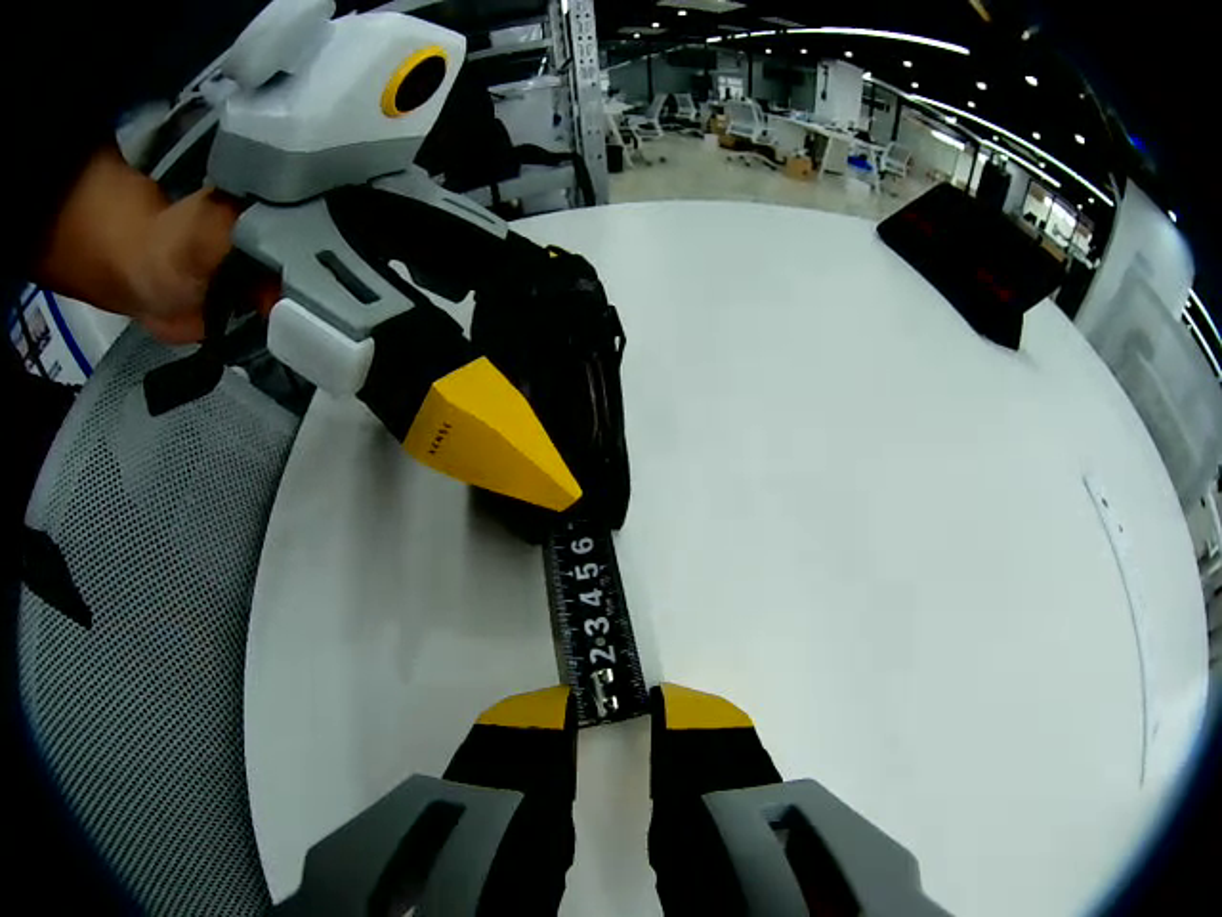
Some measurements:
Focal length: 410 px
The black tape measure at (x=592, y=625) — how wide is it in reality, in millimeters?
24 mm.

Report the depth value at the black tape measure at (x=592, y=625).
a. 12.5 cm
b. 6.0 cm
a

